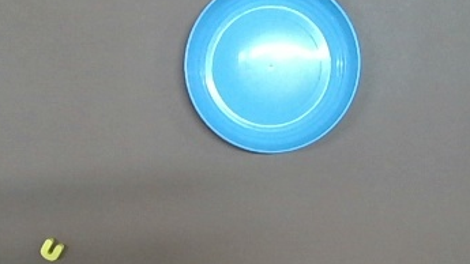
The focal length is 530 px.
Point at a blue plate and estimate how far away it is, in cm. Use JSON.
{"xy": [273, 45], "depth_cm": 60.6}
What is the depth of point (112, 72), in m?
0.622
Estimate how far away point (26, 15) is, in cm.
61.6
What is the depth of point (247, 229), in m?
0.642
